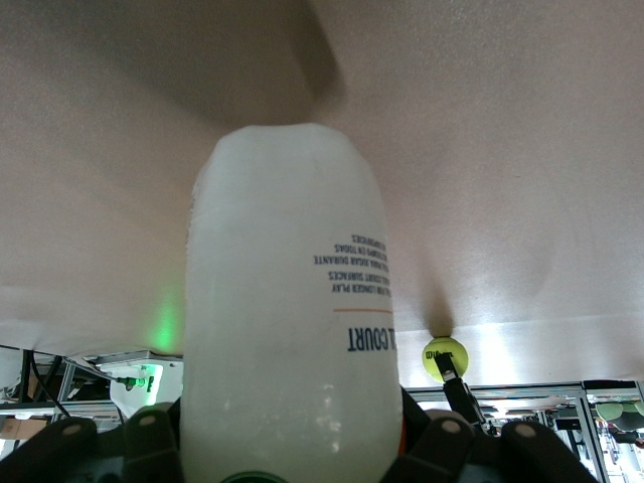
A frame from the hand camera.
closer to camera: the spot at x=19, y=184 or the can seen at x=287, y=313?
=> The closer one is the can seen at x=287, y=313.
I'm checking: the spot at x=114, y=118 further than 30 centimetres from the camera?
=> nope
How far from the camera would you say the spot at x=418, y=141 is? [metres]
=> Roughly 0.194 metres.
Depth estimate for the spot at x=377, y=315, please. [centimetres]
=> I'd estimate 11.6 centimetres.
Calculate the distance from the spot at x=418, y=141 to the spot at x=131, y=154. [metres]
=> Somewhere around 0.147 metres.
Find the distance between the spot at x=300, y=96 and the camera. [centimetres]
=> It's roughly 16.7 centimetres from the lens.
